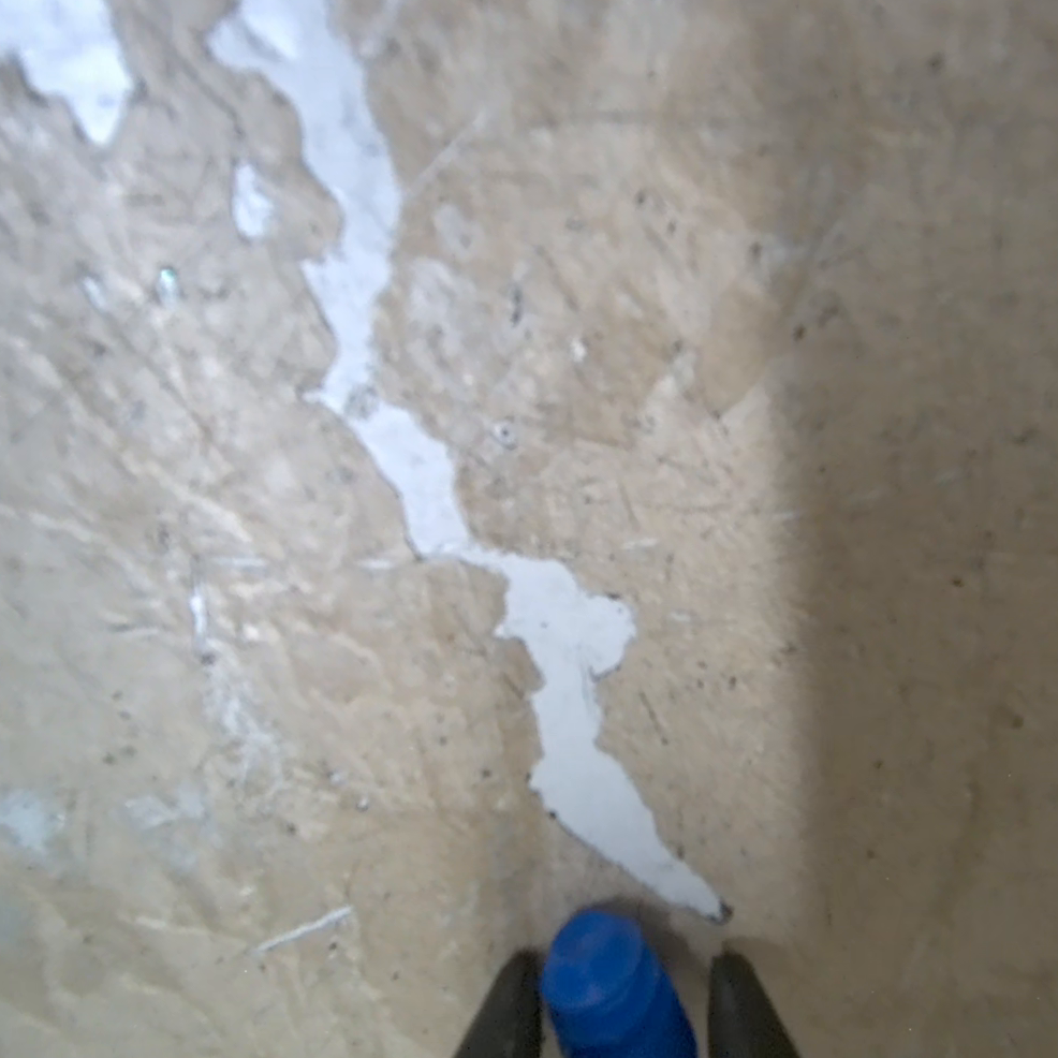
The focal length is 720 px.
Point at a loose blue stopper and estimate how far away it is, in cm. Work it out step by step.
Position in the image: (619, 1029)
Edge pixels: (559, 1046), (675, 989)
Apparent size = sqrt((675 - 559)^2 + (1046 - 989)^2) = 129 px
Real size ≈ 1.5 cm
Depth = focal length * real size / apparent size = 720 * 1.5 / 129 = 8.4 cm
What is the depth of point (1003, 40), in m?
0.063
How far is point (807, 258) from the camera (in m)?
0.068
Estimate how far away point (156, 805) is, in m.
0.082
